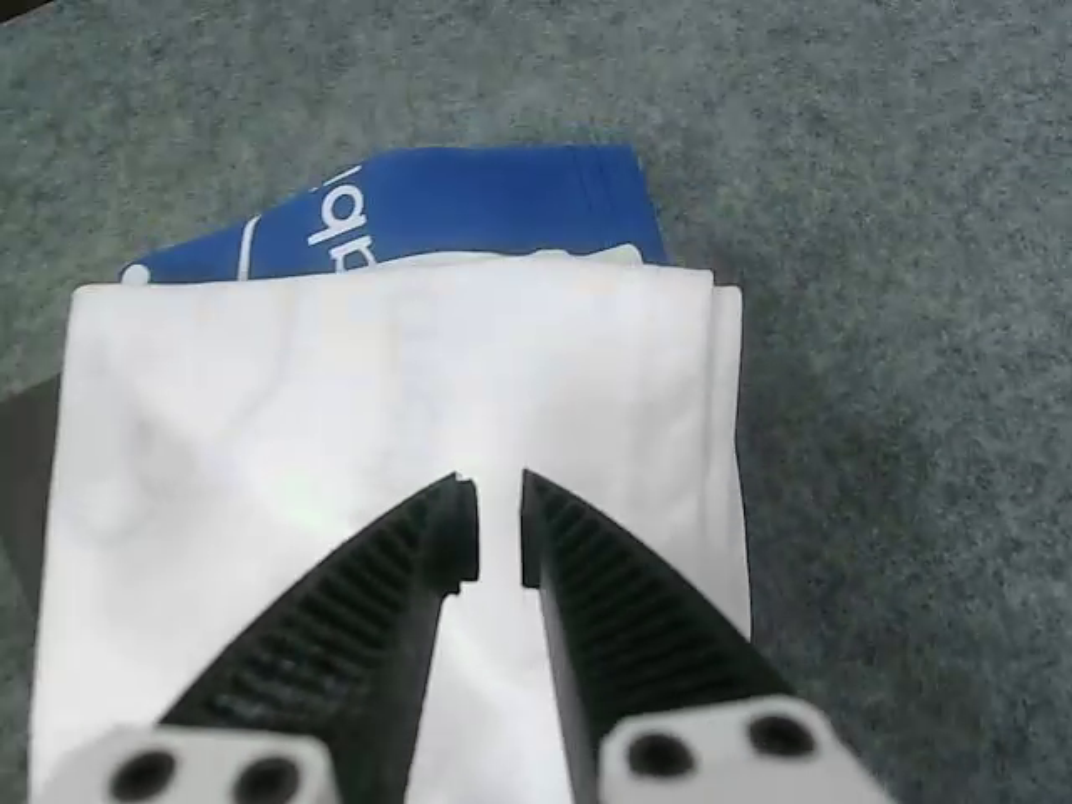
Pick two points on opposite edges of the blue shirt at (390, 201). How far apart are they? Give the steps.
Actual size ≈ 3.0 cm
Endpoints: (389, 153), (393, 261)
Size in pixels = sqrt((393 - 389)^2 + (261 - 153)^2) = 108 px
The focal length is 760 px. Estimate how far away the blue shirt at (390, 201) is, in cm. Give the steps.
Distance = focal length * actual size / size in pixels = 760 * 3.0 / 108 = 21.1 cm
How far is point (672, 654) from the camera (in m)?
0.092
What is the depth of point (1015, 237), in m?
0.271
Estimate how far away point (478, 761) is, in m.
0.174
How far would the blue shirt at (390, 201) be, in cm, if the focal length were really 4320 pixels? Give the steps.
Distance = focal length * actual size / size in pixels = 4320 * 3.0 / 108 = 120.0 cm
